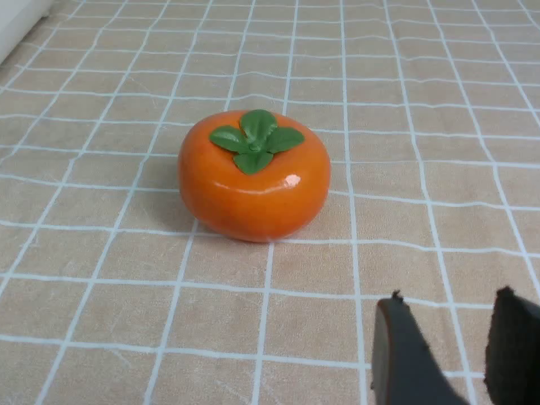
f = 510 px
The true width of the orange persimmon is 84 mm.
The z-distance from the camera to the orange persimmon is 268 mm.
